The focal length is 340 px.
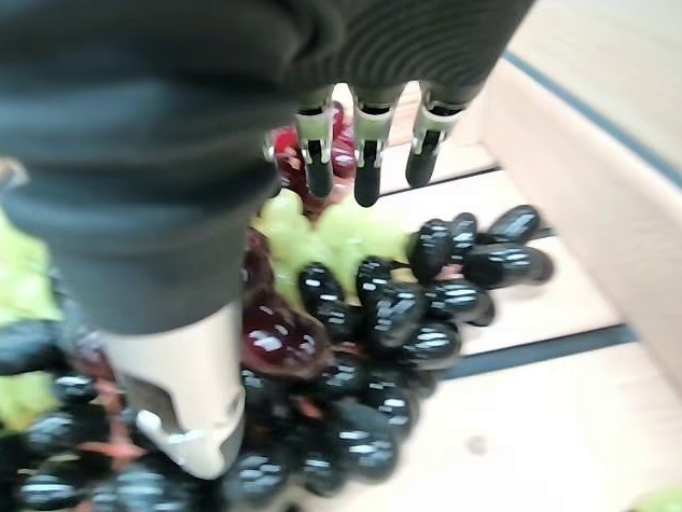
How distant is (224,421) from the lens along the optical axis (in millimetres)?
90

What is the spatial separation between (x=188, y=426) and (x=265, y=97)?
8.1cm

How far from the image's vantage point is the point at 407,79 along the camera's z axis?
78mm

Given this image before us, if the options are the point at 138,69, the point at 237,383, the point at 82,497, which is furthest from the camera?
the point at 82,497

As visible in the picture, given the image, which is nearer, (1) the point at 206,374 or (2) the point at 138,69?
(2) the point at 138,69

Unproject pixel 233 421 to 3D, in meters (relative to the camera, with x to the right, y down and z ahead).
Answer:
(-0.030, 0.047, 0.093)

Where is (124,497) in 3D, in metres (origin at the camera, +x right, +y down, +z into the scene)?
(-0.072, 0.081, 0.107)

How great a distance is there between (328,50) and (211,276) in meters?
0.048

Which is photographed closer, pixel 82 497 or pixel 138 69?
pixel 138 69

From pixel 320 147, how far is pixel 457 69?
3.24 inches

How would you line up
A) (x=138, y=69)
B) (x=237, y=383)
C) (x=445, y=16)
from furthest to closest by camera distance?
(x=237, y=383) > (x=445, y=16) > (x=138, y=69)

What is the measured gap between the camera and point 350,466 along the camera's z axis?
0.130 metres

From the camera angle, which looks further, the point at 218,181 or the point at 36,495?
the point at 36,495

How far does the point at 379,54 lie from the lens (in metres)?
0.068

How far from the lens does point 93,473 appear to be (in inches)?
5.03

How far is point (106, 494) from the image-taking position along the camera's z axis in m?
0.112

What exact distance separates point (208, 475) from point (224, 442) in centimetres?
1.5

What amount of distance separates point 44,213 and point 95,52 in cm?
2.6

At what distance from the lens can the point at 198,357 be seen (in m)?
0.077

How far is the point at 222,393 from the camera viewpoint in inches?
3.39

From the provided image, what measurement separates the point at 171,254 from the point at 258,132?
0.027 metres

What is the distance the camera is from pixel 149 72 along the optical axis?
44mm

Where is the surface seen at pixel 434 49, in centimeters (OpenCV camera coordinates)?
(1.8, -4.0, 7.0)
